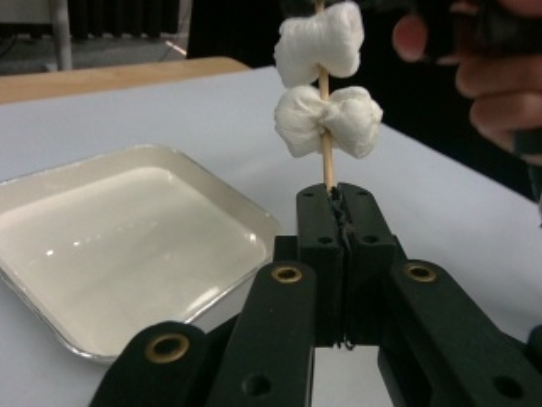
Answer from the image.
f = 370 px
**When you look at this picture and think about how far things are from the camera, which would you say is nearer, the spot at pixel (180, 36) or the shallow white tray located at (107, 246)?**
The shallow white tray located at (107, 246)

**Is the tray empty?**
Yes, there is nothing sitting in the tray.

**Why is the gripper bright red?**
It isn't red; the gripper is black.

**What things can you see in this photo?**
A black gripper holding a wooden stick with white puffy pieces on it, a shallow tray, a table, and part of someone's hand are in view.

